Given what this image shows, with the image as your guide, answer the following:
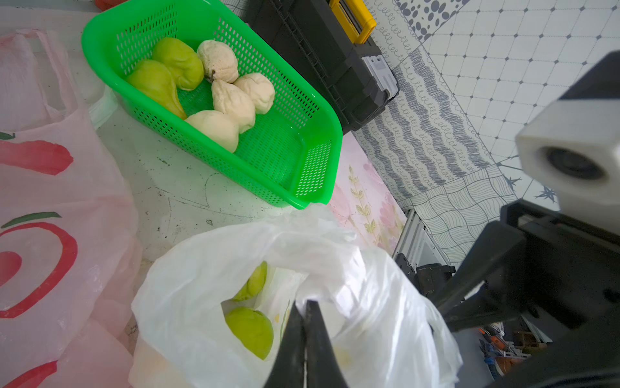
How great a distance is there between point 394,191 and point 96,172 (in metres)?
0.774

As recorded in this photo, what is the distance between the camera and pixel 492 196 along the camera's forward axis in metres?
0.612

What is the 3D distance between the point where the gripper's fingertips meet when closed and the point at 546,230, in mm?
147

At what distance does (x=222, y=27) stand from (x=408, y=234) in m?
0.686

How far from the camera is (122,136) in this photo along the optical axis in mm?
308

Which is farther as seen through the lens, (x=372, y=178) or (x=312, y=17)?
(x=372, y=178)

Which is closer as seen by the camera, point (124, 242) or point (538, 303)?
point (538, 303)

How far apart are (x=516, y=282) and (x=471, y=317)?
0.034m

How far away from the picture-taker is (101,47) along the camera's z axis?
24.7 cm

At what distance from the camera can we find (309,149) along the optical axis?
515 mm

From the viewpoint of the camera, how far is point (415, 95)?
61.5 cm

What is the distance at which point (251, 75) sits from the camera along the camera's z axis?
1.364 feet

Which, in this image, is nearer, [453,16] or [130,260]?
[130,260]

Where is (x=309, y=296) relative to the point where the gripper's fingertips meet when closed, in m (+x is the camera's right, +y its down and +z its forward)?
(0.002, -0.008, -0.004)

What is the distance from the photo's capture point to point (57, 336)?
6.27 inches

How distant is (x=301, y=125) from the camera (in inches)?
20.35

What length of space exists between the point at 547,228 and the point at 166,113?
1.150ft

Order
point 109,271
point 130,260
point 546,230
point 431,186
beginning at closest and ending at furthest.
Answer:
point 546,230 < point 109,271 < point 130,260 < point 431,186

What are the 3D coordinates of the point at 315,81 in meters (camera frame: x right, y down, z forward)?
(0.023, -0.238, 0.516)

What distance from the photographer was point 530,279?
140 millimetres

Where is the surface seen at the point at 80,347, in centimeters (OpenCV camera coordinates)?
(-17.2, 11.4, 16.6)

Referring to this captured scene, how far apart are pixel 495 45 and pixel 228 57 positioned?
1.887ft

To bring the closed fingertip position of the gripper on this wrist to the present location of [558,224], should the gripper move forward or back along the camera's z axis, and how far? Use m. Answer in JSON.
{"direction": "forward", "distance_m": 0.034}

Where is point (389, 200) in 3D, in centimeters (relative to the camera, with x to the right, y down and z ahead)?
(26.6, 3.6, 68.7)

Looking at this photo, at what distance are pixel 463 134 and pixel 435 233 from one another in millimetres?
330

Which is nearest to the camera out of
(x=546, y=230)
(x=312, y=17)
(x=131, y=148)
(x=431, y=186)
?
(x=546, y=230)

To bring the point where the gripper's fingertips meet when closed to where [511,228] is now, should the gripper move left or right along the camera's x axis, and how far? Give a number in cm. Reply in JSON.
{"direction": "right", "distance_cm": 12.7}
